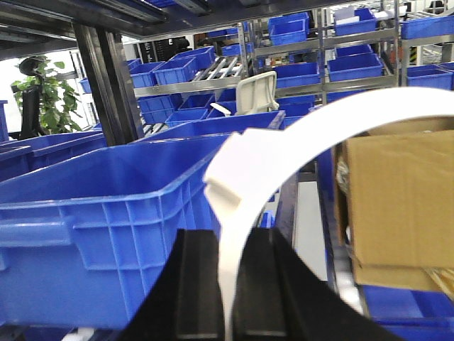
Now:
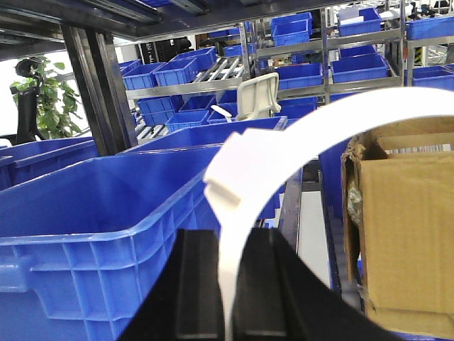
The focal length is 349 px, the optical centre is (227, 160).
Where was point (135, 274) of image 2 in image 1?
[161, 229]
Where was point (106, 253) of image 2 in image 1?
[137, 211]
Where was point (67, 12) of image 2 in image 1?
[82, 12]
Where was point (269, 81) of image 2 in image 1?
[267, 79]
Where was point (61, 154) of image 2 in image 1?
[74, 145]
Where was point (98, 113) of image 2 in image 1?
[107, 108]
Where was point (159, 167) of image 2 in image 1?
[168, 154]
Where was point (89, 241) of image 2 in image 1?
[124, 201]
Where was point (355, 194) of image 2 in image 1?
[343, 167]
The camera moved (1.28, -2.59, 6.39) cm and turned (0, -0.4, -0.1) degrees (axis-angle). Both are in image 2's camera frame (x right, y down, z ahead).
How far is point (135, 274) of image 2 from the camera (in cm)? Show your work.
In image 1: (161, 229)
Lens distortion: small
Without the rotation = (161, 229) rotated by (0, 0.4, 0.1) degrees = (163, 229)
Parallax in y = 229 − 274 = -45 px
Pixels from centre = 229 − 160 = 69 px
Depth = (focal length × move down − pixels from centre × move ahead) ÷ parallax = (349 × (-2.59) − 69 × 6.39) ÷ (-45) = (-903.91 − 440.91) ÷ (-45) = -1344.82 ÷ (-45) = 29.9 cm
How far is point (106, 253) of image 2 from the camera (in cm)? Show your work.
In image 1: (137, 211)
Lens distortion: small
Without the rotation = (137, 211) rotated by (0, 0.4, 0.1) degrees = (140, 211)
Parallax in y = 211 − 253 = -42 px
Pixels from centre = 211 − 160 = 51 px
Depth = (focal length × move down − pixels from centre × move ahead) ÷ parallax = (349 × (-2.59) − 51 × 6.39) ÷ (-42) = (-903.91 − 325.89) ÷ (-42) = -1229.8 ÷ (-42) = 29.3 cm
